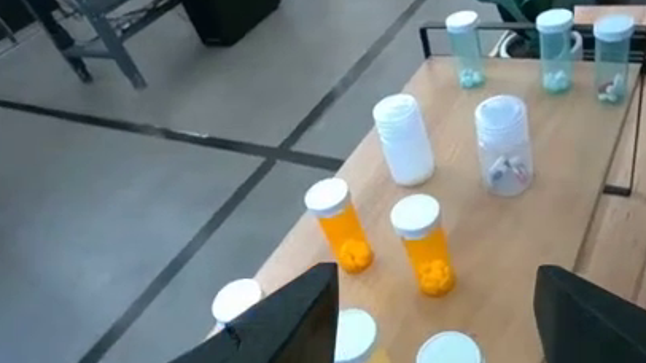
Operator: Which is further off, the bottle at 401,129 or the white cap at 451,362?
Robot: bottle
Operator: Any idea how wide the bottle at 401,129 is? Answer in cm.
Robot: 3.3
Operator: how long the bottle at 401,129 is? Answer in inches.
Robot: 2.6
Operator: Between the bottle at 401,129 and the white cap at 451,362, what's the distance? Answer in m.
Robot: 0.191
